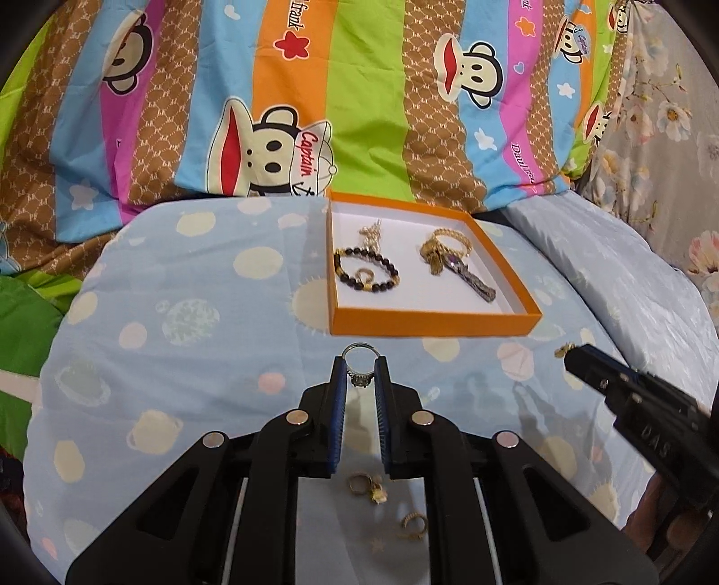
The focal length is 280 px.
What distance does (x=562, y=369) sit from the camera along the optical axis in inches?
8.98

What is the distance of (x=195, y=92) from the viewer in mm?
315

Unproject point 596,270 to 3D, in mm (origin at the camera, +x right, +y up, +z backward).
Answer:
(415, 38, -353)

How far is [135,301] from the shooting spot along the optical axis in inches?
7.66

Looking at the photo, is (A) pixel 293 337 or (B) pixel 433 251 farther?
(B) pixel 433 251

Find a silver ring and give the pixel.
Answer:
(360,366)

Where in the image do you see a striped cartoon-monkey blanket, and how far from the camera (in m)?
(315,99), 0.383 m

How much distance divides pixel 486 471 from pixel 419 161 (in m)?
0.514

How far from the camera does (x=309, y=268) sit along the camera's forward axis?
0.883 feet

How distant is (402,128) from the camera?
0.432 m

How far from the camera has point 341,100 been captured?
0.396 metres

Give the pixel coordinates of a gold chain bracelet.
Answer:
(445, 245)

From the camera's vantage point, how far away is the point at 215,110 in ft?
1.091

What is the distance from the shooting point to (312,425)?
7.2 centimetres

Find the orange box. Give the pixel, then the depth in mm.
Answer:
[432, 321], 216 mm

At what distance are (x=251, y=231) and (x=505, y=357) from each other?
299 mm

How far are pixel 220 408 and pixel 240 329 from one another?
0.068 meters

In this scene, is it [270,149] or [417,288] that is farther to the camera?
[270,149]

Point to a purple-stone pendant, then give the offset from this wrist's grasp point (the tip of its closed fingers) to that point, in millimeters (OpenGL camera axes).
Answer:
[477, 281], offset (134, 47, -164)

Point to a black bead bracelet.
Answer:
(370, 270)

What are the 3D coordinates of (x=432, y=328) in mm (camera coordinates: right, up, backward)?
(60, -30, -223)

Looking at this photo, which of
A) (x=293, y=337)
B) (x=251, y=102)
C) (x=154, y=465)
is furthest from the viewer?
(x=251, y=102)

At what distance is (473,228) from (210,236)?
34.6 cm
